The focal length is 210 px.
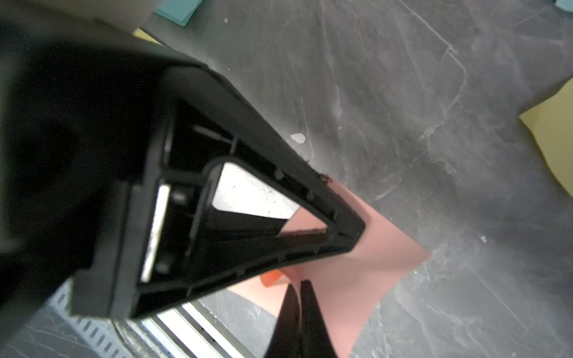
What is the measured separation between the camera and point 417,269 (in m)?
0.180

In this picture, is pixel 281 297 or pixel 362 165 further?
pixel 362 165

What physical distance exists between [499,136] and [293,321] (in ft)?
0.669

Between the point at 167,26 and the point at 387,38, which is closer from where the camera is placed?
the point at 387,38

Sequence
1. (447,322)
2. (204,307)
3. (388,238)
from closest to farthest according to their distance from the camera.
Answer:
(388,238)
(447,322)
(204,307)

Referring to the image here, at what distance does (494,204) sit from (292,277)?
18.4cm

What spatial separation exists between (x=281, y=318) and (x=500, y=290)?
0.696 ft

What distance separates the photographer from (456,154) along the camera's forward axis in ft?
0.542

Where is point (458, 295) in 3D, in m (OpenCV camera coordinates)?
(0.150, 0.094, 0.176)

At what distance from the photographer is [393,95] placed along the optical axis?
17.0 centimetres

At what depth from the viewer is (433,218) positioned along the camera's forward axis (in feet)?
0.569

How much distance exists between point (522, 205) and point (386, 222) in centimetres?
16.1

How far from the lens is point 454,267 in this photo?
0.174 meters

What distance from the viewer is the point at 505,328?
17.2 cm

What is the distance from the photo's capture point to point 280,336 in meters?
0.065

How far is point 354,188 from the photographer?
18.3cm

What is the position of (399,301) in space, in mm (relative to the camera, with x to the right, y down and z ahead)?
(103, 104, 185)

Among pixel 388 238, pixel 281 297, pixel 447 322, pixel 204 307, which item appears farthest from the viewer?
pixel 204 307

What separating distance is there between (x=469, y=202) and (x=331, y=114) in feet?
0.440

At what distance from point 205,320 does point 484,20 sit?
356 mm

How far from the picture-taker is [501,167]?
0.160 meters

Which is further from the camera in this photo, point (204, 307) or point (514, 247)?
point (204, 307)

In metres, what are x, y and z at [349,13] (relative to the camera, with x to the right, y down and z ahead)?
(0.053, -0.130, 0.169)
